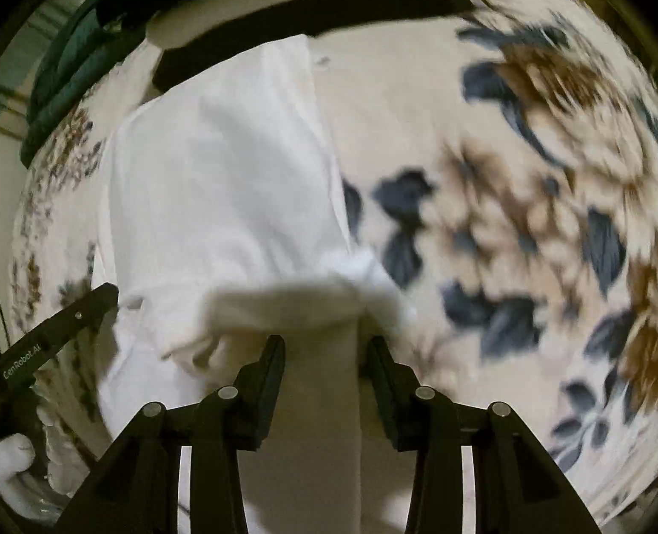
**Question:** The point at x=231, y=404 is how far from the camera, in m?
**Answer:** Its depth is about 0.07 m.

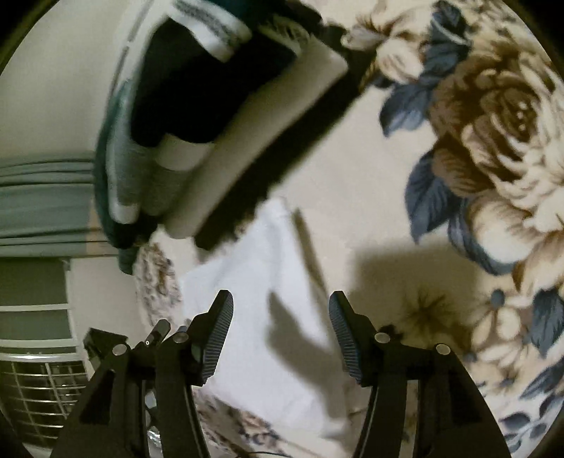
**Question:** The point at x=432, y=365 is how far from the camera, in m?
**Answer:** Its depth is about 0.06 m.

